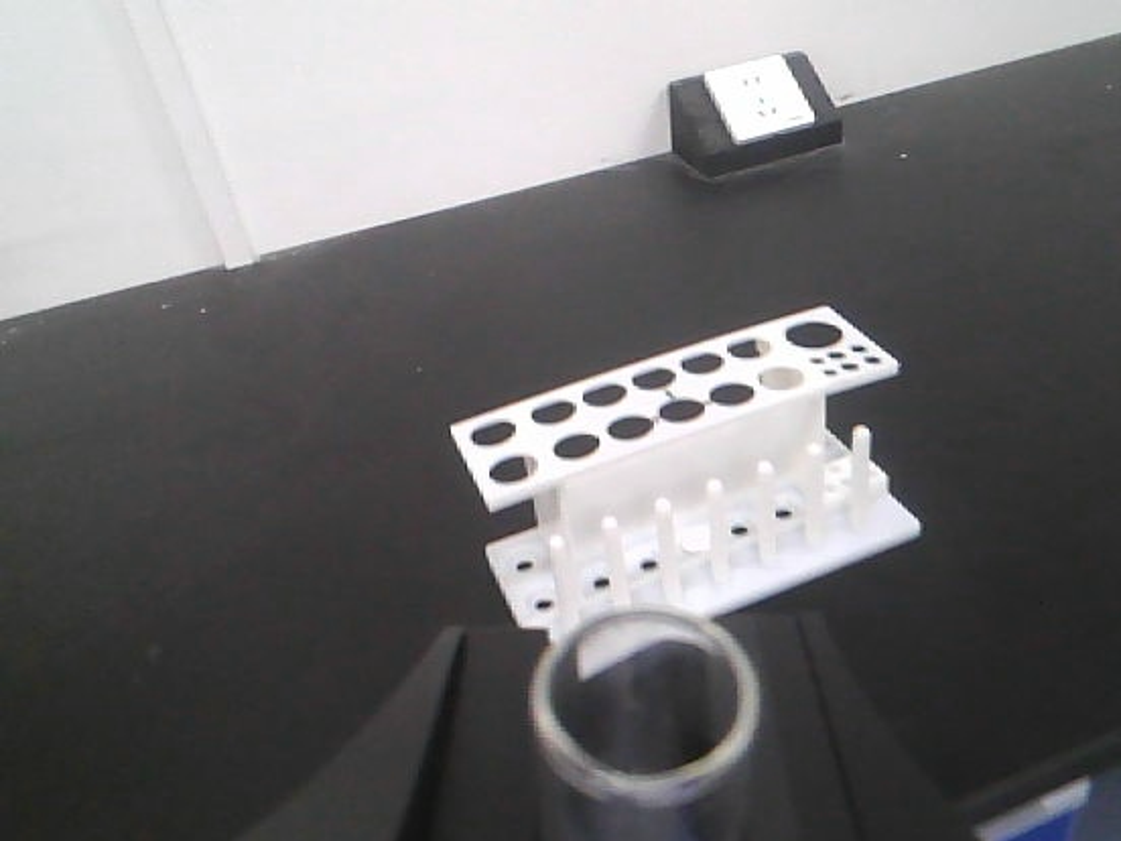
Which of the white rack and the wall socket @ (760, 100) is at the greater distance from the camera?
the wall socket

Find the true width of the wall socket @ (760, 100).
Best guess: 8.5 cm.

